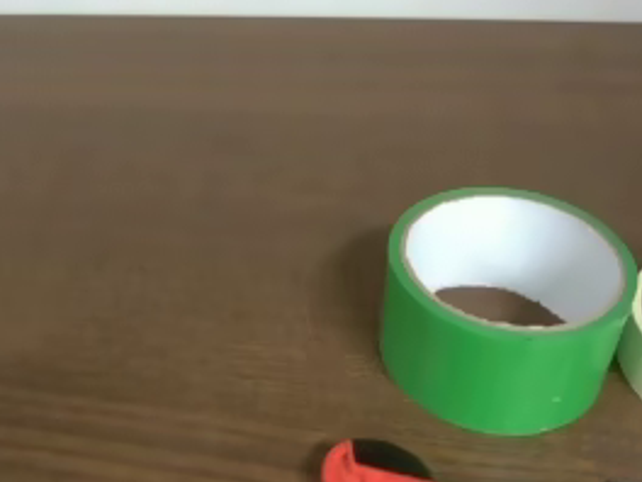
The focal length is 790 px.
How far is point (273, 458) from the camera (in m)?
0.289
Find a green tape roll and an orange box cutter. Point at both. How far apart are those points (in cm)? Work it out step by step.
Green tape roll: pixel (507, 378), depth ≈ 27.3 cm
Orange box cutter: pixel (378, 480), depth ≈ 26.1 cm
Gap in the image plane ≈ 5.7 cm
Depth gap = 27.3 - 26.1 = 1.2 cm
Straight-line distance = sqrt(gap in the image plane^2 + depth gap^2) = sqrt(5.7^2 + 1.2^2) = 5.8 cm
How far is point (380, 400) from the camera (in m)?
0.308
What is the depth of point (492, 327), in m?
0.267
